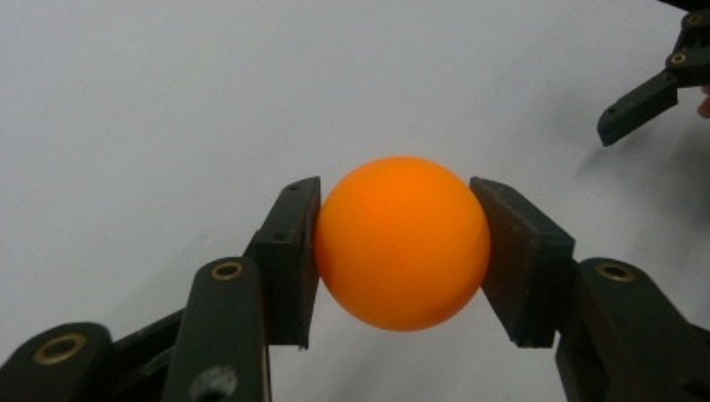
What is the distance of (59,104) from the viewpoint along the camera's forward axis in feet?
0.672

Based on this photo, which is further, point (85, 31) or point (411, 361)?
point (85, 31)

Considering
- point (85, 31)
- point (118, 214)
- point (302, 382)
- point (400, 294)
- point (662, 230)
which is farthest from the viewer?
point (85, 31)

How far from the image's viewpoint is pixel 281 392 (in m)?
0.140

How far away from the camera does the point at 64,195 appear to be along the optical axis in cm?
17.6

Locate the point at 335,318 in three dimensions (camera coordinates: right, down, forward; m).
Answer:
(-0.008, 0.049, 0.157)

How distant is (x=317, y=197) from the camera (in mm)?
103

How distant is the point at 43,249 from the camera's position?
0.529 feet

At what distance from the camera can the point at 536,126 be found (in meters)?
0.231

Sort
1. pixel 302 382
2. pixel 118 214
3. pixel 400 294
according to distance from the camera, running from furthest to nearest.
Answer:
pixel 118 214
pixel 302 382
pixel 400 294

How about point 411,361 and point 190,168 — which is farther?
point 190,168

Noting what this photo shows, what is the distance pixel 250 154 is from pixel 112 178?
6.7 cm

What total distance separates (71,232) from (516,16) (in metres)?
0.325

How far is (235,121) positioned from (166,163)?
43 mm

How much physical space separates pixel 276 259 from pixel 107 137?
17.2 cm

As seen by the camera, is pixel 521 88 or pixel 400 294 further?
pixel 521 88

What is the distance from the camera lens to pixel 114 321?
148mm

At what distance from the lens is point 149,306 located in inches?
6.00

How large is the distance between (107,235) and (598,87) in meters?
0.308

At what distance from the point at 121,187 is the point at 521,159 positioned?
21.3cm

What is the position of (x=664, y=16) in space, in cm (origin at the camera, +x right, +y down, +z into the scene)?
(25.9, -15.4, 31.1)

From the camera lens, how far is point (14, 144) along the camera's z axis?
18.8 centimetres

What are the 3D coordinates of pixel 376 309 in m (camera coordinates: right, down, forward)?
(0.005, 0.024, 0.081)
